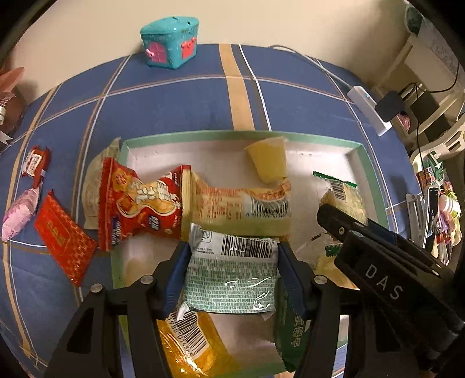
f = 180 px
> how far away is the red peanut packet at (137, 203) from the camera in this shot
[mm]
116 millimeters
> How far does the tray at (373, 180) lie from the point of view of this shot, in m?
0.181 meters
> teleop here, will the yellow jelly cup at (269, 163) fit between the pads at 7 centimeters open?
Yes
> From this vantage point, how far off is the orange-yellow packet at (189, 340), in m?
0.095 meters
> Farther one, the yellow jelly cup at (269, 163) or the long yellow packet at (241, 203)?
The yellow jelly cup
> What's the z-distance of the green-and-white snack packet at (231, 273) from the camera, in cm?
9.4 centimeters
